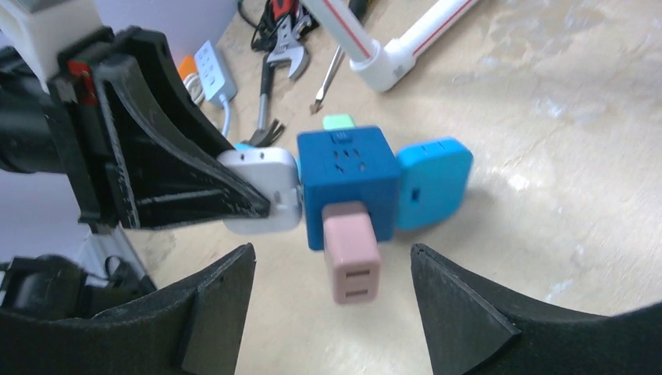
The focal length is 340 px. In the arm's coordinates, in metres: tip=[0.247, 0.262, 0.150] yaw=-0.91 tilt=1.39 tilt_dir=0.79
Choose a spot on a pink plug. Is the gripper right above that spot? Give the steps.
Pink plug: pixel (352, 257)
Where the gripper would land: (369, 270)
Error right in the picture ≈ -0.006 m
Error up in the picture ≈ 0.007 m
Picture right, in the arm's axes = (cos(yaw), sin(yaw)) = (cos(-0.91), sin(-0.91)) = (0.614, -0.790)
Picture up, in the arm's axes = (-sin(yaw), cos(yaw)) = (0.790, 0.614)
Move = error right · picture right + error up · picture up = -0.006 · (0.614, -0.790) + 0.007 · (0.790, 0.614) = (0.002, 0.009) m
New position = tip + move = (0.247, 0.262) + (0.002, 0.009) = (0.249, 0.271) m
Distance to move = √(0.002² + 0.009²) = 0.009 m
Lined up (within 0.02 m)? 0.009 < 0.02, so yes
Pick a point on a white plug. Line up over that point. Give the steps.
White plug: pixel (265, 166)
Where the gripper would land: (369, 270)
Error right in the picture ≈ -0.054 m
Error up in the picture ≈ 0.070 m
Picture right, in the arm's axes = (cos(yaw), sin(yaw)) = (cos(-0.91), sin(-0.91)) = (0.614, -0.790)
Picture up, in the arm's axes = (-sin(yaw), cos(yaw)) = (0.790, 0.614)
Move = error right · picture right + error up · picture up = -0.054 · (0.614, -0.790) + 0.070 · (0.790, 0.614) = (0.022, 0.086) m
New position = tip + move = (0.247, 0.262) + (0.022, 0.086) = (0.269, 0.348) m
Distance to move = √(0.022² + 0.086²) = 0.089 m
Lined up to begin with (within 0.02 m)? 0.089 ≥ 0.02, so no
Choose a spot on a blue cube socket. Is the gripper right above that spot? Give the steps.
Blue cube socket: pixel (350, 166)
Where the gripper would land: (369, 270)
Error right in the picture ≈ -0.005 m
Error up in the picture ≈ 0.063 m
Picture right, in the arm's axes = (cos(yaw), sin(yaw)) = (cos(-0.91), sin(-0.91)) = (0.614, -0.790)
Picture up, in the arm's axes = (-sin(yaw), cos(yaw)) = (0.790, 0.614)
Move = error right · picture right + error up · picture up = -0.005 · (0.614, -0.790) + 0.063 · (0.790, 0.614) = (0.047, 0.043) m
New position = tip + move = (0.247, 0.262) + (0.047, 0.043) = (0.294, 0.305) m
Distance to move = √(0.047² + 0.043²) = 0.064 m
Lined up (within 0.02 m)? 0.064 ≥ 0.02, so no
